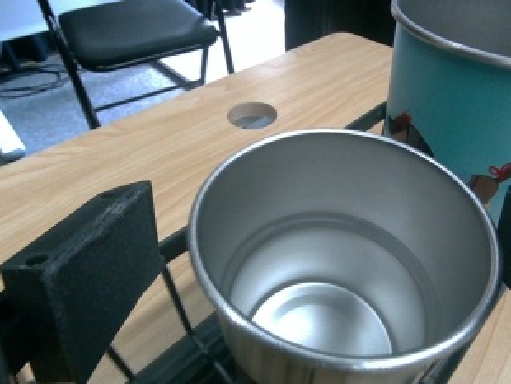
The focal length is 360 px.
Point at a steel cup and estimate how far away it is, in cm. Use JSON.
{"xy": [346, 252], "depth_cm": 14.0}
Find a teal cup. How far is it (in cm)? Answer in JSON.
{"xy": [501, 94], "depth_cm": 10.5}
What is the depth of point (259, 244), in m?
0.13
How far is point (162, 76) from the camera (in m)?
1.65
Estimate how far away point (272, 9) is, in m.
2.38
